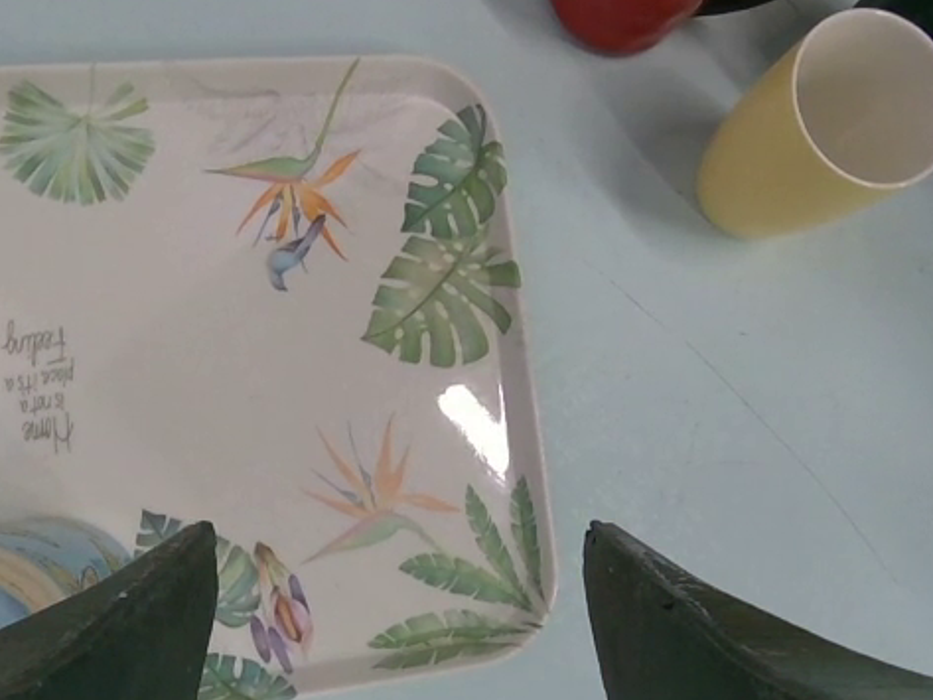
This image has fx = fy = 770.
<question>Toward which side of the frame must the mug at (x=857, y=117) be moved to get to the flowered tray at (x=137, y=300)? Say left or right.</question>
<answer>left</answer>
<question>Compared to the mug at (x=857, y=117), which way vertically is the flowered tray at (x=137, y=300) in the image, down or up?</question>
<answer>down</answer>
